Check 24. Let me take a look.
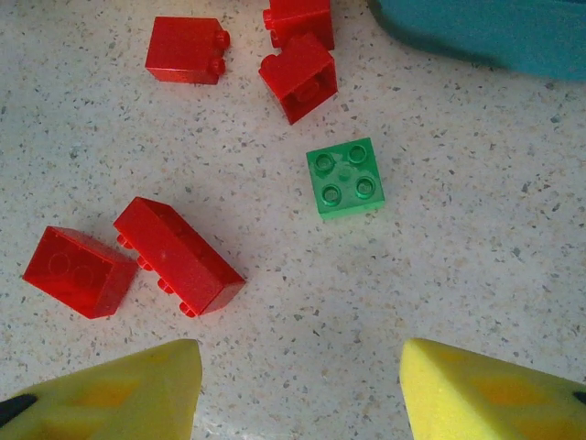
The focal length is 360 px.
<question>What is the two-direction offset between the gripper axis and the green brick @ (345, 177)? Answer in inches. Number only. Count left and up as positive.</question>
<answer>-0.9, +0.7</answer>
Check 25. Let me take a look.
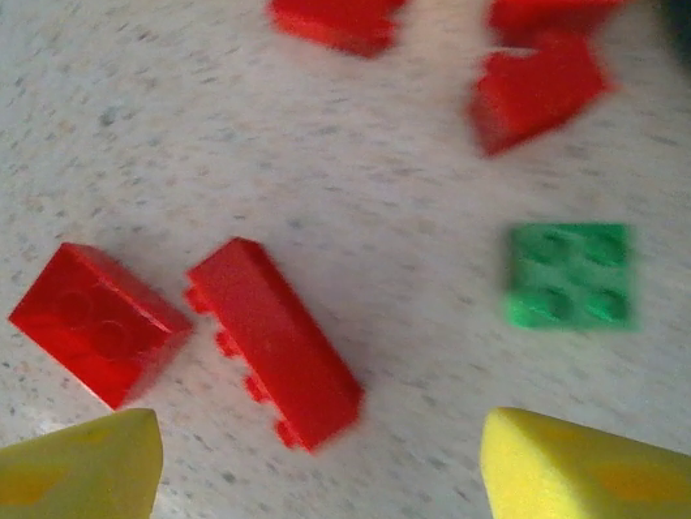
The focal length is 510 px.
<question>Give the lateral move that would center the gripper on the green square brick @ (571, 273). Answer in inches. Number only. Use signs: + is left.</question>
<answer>-2.9</answer>
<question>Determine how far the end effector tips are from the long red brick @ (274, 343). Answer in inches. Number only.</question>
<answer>2.2</answer>
